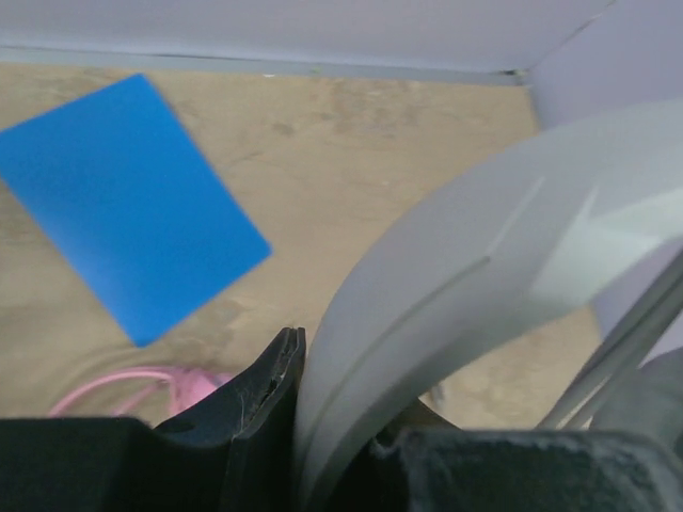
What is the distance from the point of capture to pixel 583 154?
0.197 feet

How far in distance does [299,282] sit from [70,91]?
0.293m

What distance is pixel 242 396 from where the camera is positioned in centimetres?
8.7

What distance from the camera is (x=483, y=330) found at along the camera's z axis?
5.7 centimetres

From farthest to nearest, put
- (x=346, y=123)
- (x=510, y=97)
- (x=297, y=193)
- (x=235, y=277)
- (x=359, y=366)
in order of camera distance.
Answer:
(x=510, y=97), (x=346, y=123), (x=297, y=193), (x=235, y=277), (x=359, y=366)

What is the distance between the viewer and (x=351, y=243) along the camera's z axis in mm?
527

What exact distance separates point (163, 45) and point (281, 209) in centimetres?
21.8

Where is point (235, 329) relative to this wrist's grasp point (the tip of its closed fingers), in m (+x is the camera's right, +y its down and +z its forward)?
(-0.100, 0.046, 0.307)

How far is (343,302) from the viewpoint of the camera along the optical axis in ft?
0.264

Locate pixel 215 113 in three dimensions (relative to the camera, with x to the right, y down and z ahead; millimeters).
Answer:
(-138, -155, 502)

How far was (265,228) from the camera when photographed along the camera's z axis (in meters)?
0.492

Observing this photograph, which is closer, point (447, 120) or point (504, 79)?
point (447, 120)

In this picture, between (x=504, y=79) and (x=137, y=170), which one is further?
(x=504, y=79)

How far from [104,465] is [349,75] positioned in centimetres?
60.6

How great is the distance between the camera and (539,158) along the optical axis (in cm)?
6.4

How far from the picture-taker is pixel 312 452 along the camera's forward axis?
7.4 cm

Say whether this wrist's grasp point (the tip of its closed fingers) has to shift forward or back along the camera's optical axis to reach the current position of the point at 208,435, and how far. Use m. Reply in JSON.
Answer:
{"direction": "back", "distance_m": 0.083}

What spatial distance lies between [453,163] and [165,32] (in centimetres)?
37.5

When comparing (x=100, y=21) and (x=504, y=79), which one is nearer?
(x=100, y=21)

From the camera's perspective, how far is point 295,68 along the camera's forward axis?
0.558m

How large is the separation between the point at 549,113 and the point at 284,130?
0.430 meters

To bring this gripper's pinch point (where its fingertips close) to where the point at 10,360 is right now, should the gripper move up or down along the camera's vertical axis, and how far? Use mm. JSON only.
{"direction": "down", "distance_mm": 60}

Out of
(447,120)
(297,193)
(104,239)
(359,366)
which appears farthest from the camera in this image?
(447,120)

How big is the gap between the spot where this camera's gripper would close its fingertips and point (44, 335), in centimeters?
35.4

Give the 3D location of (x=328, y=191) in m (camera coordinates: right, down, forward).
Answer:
(-0.015, -0.074, 0.531)

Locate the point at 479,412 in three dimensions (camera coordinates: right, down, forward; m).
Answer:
(0.164, 0.185, 0.537)

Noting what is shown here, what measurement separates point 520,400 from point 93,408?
1.542 ft
